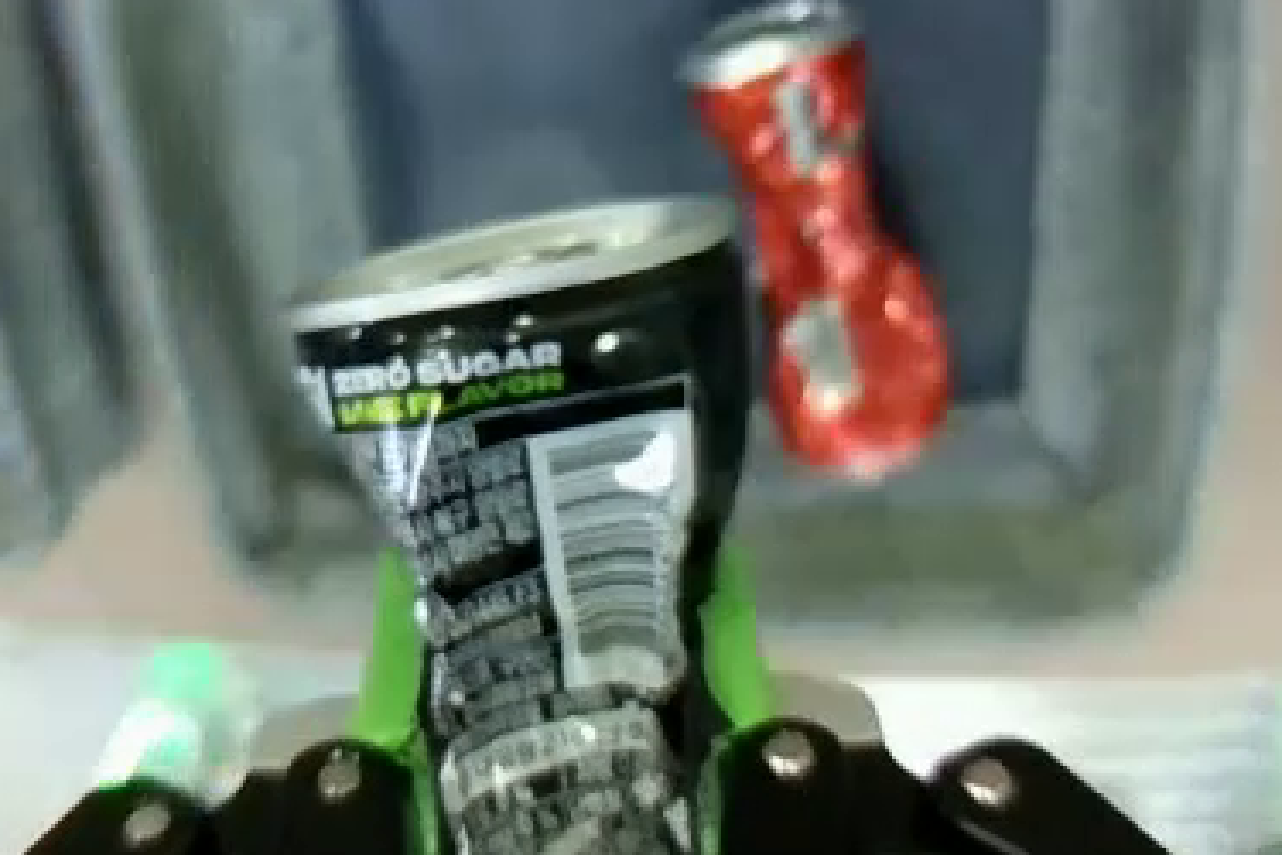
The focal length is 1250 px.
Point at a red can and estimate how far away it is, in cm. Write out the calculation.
Location: (859, 340)
Opposite edges: (763, 8), (884, 471)
Apparent size = √((884 - 763)² + (471 - 8)²) = 479 px
Real size ≈ 13.3 cm
Depth = focal length · real size / apparent size = 1250 · 13.3 / 479 = 34.7 cm
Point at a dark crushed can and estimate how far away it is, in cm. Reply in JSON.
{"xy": [531, 384], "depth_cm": 11.9}
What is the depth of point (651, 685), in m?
0.120
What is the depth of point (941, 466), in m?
0.381
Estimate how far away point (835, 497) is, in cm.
39.1
